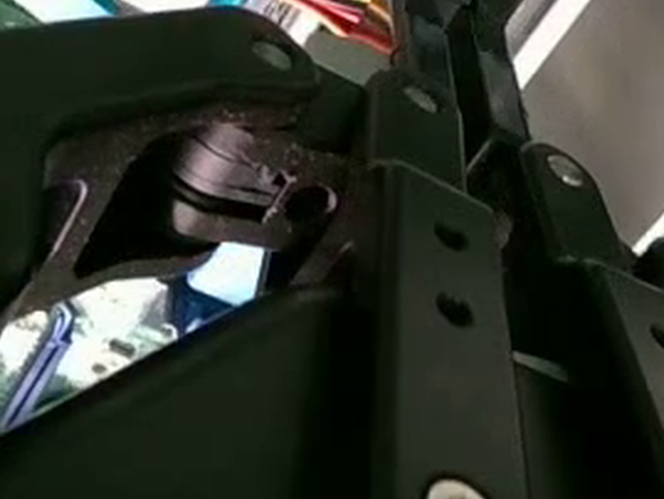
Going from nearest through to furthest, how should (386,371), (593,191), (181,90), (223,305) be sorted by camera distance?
(386,371) < (181,90) < (593,191) < (223,305)

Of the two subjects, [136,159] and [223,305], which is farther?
[223,305]

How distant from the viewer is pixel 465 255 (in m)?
0.093

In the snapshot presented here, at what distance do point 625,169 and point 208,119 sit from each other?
0.541ft

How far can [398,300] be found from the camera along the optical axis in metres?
0.083

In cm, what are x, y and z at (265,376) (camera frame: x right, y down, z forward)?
(-0.5, 1.0, 8.0)

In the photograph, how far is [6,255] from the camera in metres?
0.072

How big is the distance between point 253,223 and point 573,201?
40 mm

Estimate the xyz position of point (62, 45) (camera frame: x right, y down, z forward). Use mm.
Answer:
(-26, -20, 94)

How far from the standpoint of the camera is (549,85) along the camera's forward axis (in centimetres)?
30.2

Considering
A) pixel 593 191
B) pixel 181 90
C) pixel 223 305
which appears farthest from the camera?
pixel 223 305

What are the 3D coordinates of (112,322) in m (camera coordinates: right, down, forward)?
(-0.085, 0.027, 0.389)

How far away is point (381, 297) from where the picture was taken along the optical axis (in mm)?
84

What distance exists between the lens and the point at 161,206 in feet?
0.357

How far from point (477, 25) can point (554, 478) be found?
85 mm

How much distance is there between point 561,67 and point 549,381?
0.222 m

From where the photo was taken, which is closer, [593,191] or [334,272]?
[334,272]

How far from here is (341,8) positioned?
15.5 centimetres

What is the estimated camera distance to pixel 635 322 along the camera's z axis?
9.6cm

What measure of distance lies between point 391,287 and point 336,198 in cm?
3.3

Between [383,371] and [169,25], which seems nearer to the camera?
[383,371]

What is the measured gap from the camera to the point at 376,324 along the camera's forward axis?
0.081 m
